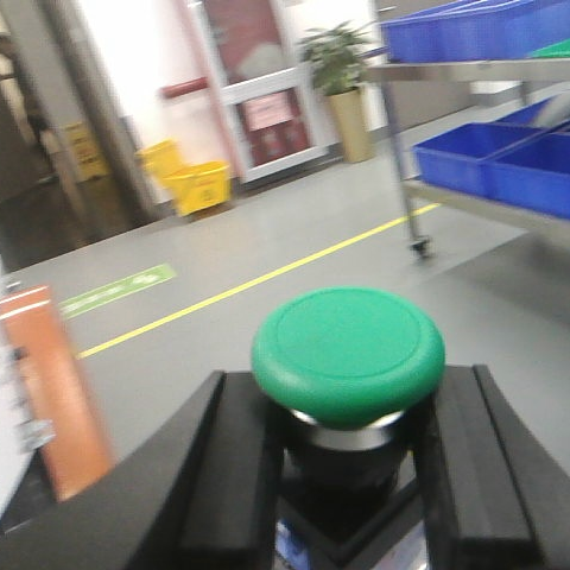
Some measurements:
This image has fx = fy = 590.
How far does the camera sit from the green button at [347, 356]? 9.8 centimeters
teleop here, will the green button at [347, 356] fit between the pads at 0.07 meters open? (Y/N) Y
